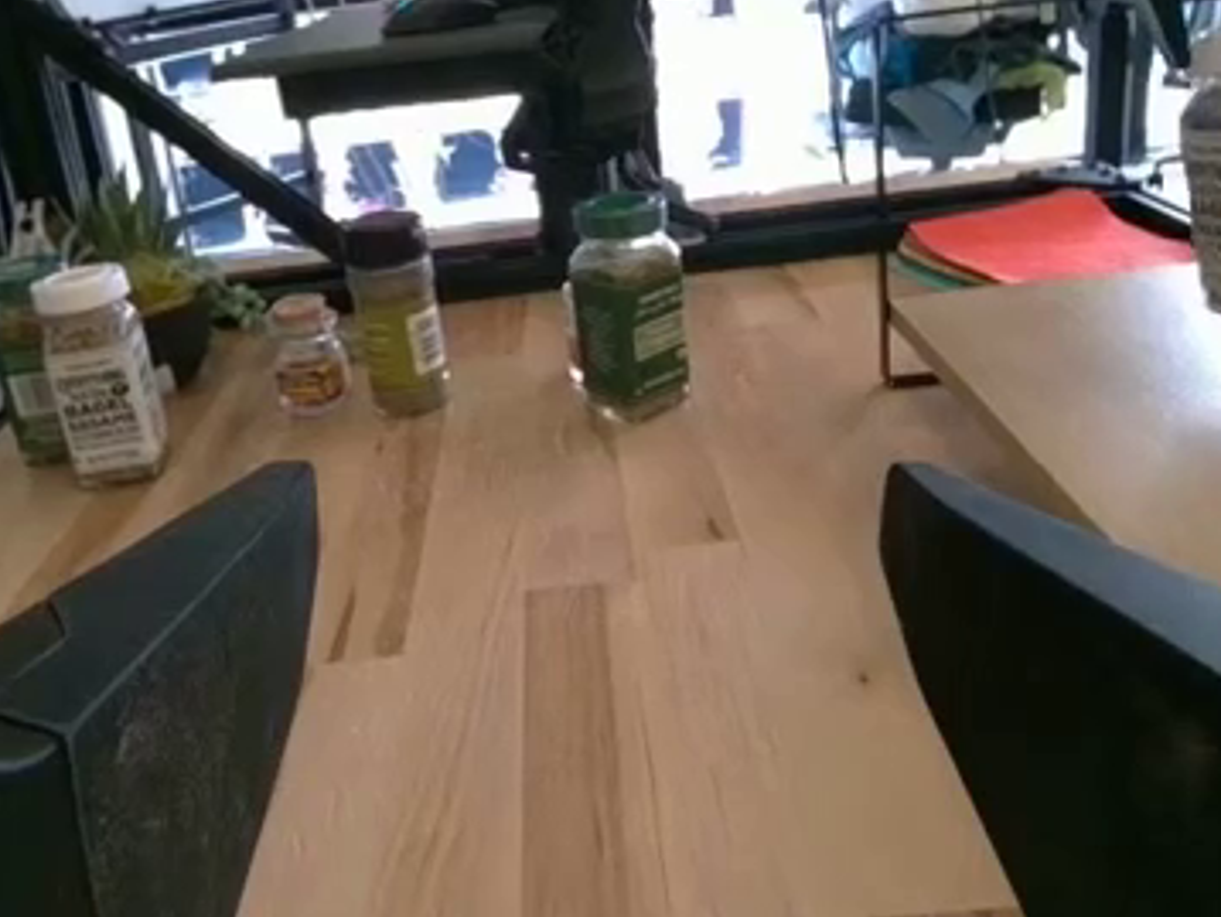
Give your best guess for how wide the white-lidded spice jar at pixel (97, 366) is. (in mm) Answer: 48 mm wide.
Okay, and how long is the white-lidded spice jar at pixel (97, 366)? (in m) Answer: It measures roughly 0.110 m.
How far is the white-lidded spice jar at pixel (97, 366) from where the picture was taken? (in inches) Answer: About 21.6 in from the camera.
